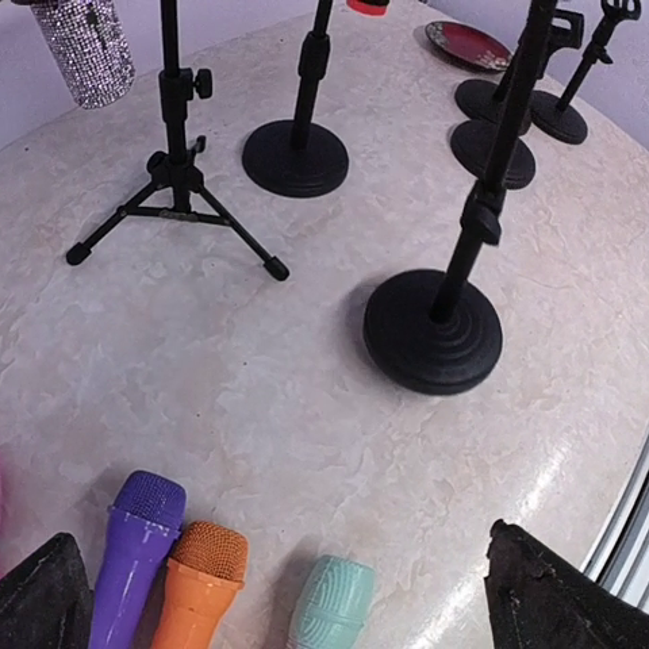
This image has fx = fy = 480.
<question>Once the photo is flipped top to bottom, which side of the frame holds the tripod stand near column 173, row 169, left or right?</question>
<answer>left</answer>
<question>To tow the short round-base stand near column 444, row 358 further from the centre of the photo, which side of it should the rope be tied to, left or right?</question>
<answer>right</answer>
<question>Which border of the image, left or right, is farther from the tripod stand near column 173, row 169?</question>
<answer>right</answer>
